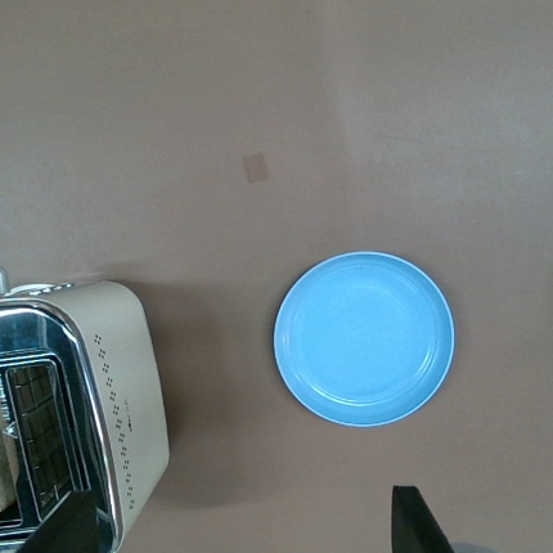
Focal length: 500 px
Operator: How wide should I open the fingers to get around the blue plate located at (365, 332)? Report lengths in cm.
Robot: It measures about 20.0 cm.
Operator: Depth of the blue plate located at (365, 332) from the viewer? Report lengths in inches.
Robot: It's 22.3 in away.
